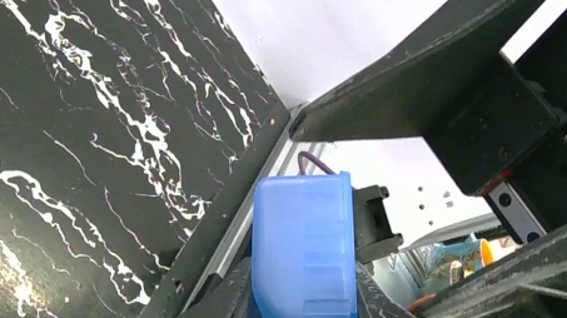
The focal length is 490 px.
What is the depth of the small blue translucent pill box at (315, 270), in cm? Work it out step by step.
Real size ≈ 2.2 cm
Edges: (251, 273), (354, 269)
Apparent size = √((354 − 251)² + (273 − 269)²) = 103 px
Distance from the camera = focal length × real size / apparent size = 490 × 2.2 / 103 = 10.5 cm
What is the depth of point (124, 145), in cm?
42.2
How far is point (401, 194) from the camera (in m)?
0.47
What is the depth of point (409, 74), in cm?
17.3
